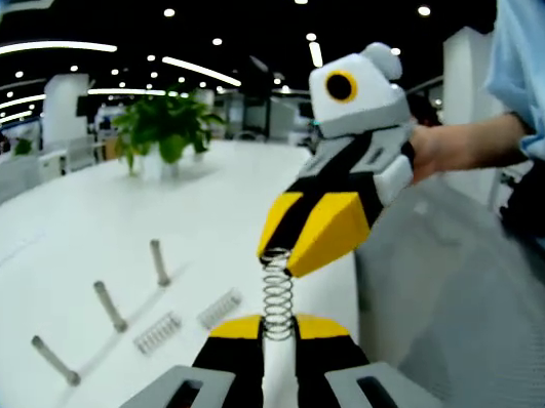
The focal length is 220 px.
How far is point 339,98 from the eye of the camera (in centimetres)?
15.2

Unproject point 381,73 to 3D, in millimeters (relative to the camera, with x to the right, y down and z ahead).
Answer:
(85, -103, 133)

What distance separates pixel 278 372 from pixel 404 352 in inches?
4.65

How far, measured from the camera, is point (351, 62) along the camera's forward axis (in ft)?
0.44

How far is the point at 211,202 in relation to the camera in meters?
0.47

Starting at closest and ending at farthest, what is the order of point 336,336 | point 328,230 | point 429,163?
point 336,336, point 328,230, point 429,163

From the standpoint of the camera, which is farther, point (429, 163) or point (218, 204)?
point (218, 204)

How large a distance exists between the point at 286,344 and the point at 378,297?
0.12m

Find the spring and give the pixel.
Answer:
(277,295)

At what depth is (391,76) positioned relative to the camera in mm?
138

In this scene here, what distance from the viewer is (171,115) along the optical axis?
20.48 inches

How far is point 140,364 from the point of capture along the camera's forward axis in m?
0.12

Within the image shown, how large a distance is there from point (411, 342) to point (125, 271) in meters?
0.34

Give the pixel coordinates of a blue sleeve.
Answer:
(543, 75)

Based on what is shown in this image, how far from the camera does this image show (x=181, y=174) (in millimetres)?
690

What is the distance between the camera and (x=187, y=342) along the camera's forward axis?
0.16 m

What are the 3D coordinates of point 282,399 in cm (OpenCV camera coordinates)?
(0.8, 14.7, 11.5)

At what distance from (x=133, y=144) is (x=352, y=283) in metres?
0.65

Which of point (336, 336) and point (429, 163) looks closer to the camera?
point (336, 336)
